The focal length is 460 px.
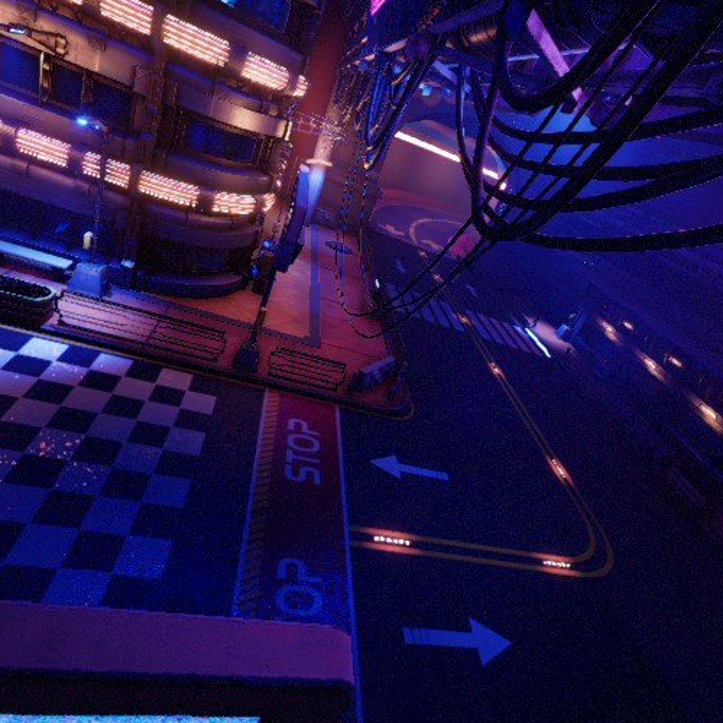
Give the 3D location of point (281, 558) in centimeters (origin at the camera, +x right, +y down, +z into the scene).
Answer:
(-184, 465, 1124)

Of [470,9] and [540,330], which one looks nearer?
[470,9]

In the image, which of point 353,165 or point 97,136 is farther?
point 353,165

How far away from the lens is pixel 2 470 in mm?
10861

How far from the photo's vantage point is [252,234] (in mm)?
20667

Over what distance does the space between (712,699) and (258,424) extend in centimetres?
1481

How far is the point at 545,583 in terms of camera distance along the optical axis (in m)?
13.4

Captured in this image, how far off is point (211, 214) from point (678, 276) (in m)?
27.1

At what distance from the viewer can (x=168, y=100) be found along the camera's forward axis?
15.6 m

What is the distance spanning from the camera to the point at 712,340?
2412 centimetres

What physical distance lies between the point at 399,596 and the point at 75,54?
1845cm

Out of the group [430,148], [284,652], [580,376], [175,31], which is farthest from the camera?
[430,148]

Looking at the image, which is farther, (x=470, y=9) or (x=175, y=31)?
(x=175, y=31)

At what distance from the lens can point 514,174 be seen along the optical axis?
4136 centimetres

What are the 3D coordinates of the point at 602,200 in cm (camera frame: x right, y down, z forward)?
(215, -144, 392)

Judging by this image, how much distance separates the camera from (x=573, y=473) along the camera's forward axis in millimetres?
19187

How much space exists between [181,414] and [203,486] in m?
2.84

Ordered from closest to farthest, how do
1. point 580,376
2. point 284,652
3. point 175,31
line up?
1. point 284,652
2. point 175,31
3. point 580,376

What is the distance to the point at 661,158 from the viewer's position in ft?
114

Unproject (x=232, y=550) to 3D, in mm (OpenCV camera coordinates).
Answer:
(-2911, 4321, 11023)

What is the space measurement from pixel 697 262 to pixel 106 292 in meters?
29.4

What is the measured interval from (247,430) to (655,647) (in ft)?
44.1

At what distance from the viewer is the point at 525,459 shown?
18.8 metres
